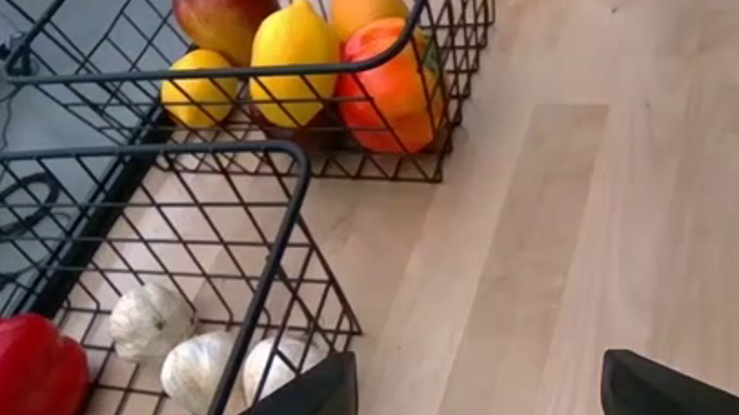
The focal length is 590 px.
how far till the fingertips are even with the red pepper near <2, 388>
Use a full sentence.
Along the tool axis, the red pepper near <2, 388> sits beyond the tool tip by 18.0 cm.
The red pepper near <2, 388> sits on which side of the fingers, left or right? Use a full sentence.
To reach the red pepper near <2, 388>, the hand has to go left.
up or down, end-effector frame, gripper line to the red pepper near <2, 388>, how far
Use a full sentence.
From the hand camera's perspective, the red pepper near <2, 388> is offset from the gripper centerline by 10.6 cm down.
